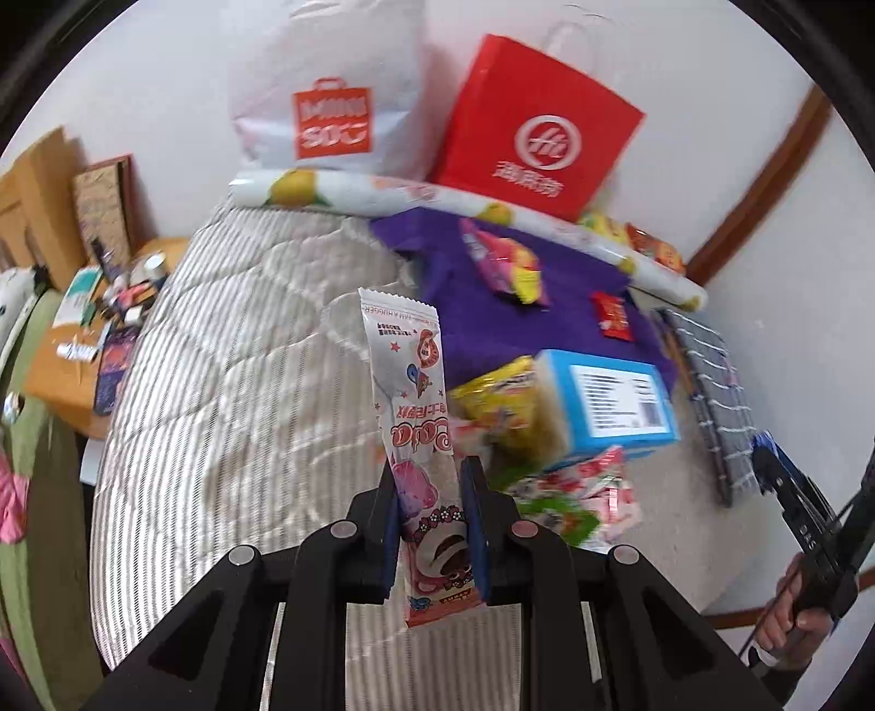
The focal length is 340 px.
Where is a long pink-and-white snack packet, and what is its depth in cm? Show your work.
Pixel: (412, 400)
Opposite edges: (387, 457), (452, 448)
Apparent size = sqrt((452 - 387)^2 + (457 - 448)^2) = 66 px
True size ≈ 2.0 cm
Distance from the camera = focal length * true size / apparent size = 340 * 2.0 / 66 = 10.3 cm
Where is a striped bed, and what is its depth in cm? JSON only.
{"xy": [230, 394], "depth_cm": 22.3}
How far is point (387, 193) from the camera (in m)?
0.343
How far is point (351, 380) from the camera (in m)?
0.262
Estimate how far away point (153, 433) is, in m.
0.184
